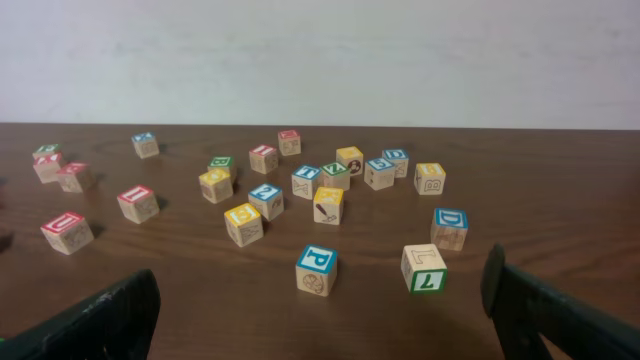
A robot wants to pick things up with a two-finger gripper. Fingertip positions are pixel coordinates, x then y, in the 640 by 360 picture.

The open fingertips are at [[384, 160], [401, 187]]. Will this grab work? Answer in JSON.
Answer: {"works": true}

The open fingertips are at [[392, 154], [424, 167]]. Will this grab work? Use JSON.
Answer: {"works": false, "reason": "misses"}

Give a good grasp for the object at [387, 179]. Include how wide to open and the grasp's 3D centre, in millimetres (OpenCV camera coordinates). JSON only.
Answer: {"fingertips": [[360, 182], [412, 167]], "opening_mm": 89, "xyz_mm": [98, -6, 453]}

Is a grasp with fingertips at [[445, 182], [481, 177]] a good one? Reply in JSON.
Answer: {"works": false, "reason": "misses"}

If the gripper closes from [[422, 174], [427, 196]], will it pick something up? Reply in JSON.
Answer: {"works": true}

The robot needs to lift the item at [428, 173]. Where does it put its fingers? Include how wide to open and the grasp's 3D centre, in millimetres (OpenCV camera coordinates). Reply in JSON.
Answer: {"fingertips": [[407, 184], [448, 184]], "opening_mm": 53, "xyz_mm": [147, 8, 430]}

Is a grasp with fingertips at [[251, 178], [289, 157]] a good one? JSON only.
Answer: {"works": true}

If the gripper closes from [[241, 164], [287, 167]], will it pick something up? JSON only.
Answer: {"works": true}

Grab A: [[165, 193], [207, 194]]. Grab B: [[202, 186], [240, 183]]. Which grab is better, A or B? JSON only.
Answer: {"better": "B", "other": "finger_hits_object"}

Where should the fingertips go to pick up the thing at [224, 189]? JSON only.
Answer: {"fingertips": [[209, 202], [235, 186]]}

